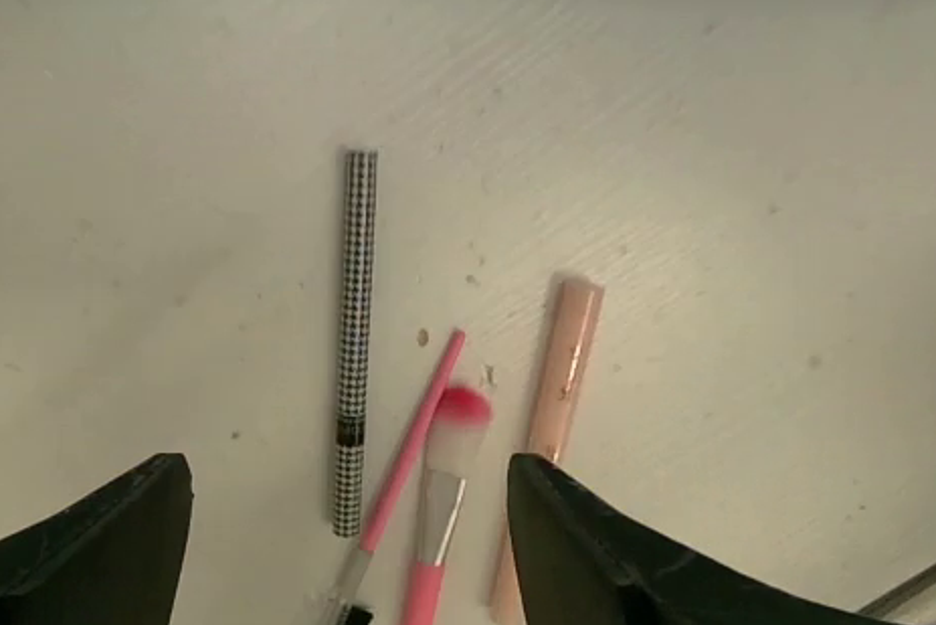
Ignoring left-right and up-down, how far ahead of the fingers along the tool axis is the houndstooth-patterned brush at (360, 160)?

About 12.2 centimeters along the axis.

